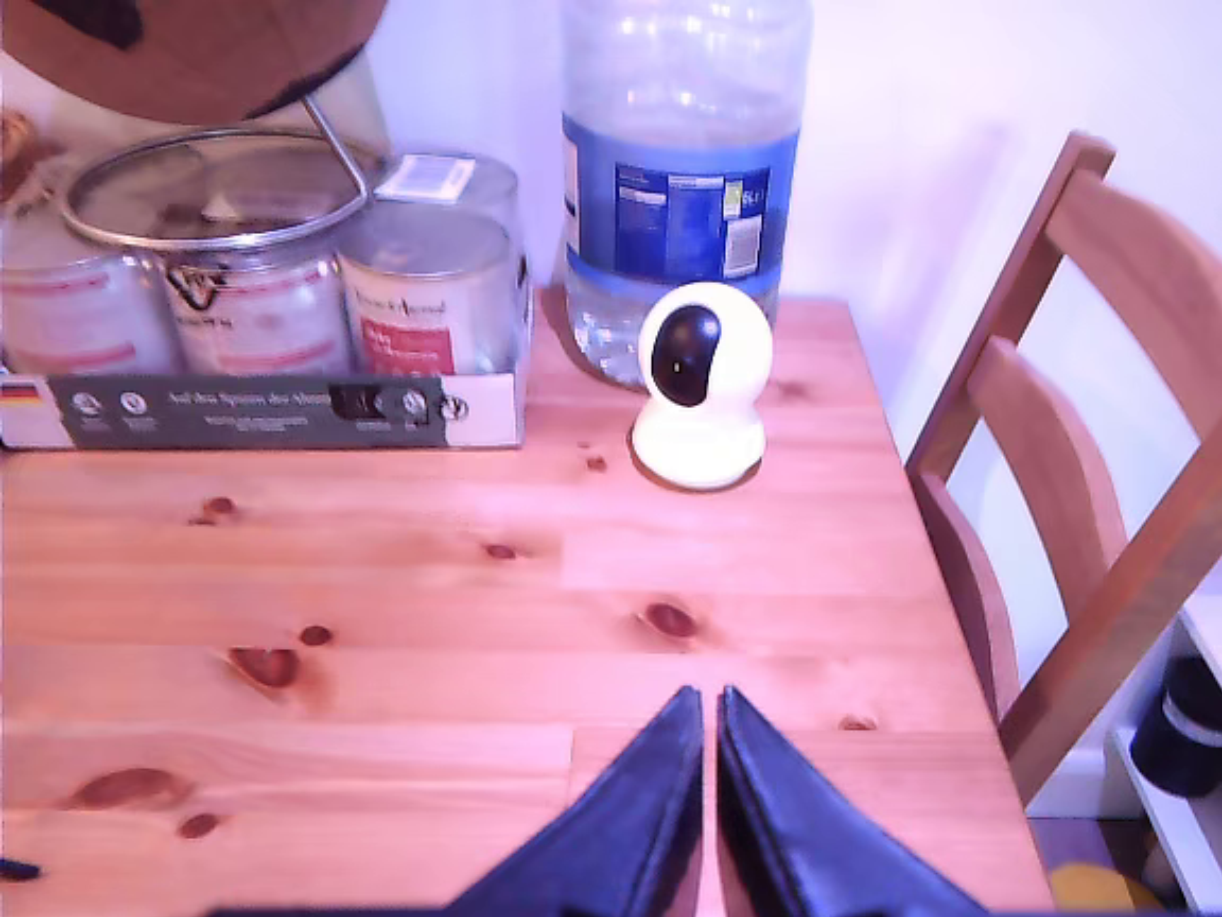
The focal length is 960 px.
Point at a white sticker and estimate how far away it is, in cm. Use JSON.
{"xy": [431, 179], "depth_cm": 64.6}
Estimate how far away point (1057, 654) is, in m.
0.555
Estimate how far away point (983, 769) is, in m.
0.446
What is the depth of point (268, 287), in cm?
54.0
